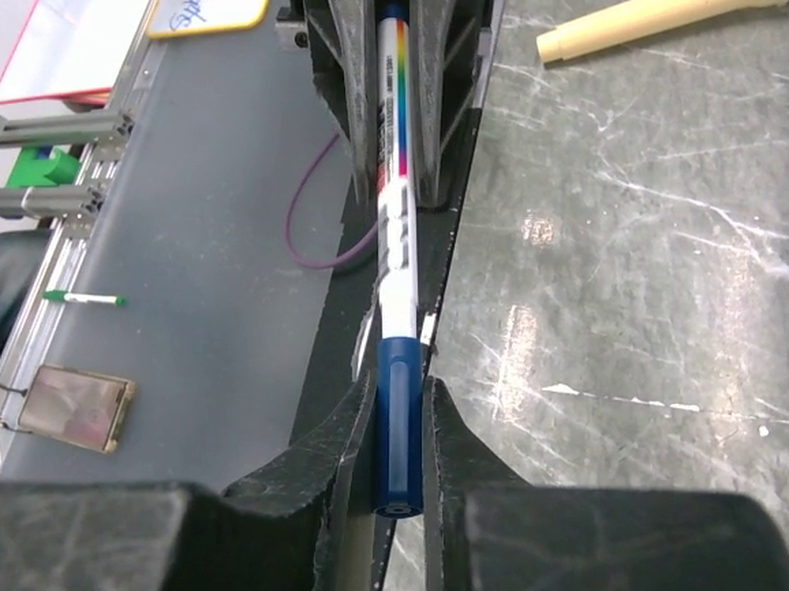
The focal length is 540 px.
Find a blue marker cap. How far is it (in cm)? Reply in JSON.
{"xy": [400, 354], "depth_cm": 12.9}
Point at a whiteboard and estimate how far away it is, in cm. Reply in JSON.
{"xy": [73, 47], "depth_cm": 100.8}
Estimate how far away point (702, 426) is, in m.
0.38
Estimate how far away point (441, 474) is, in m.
0.08
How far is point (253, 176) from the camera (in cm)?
62.1
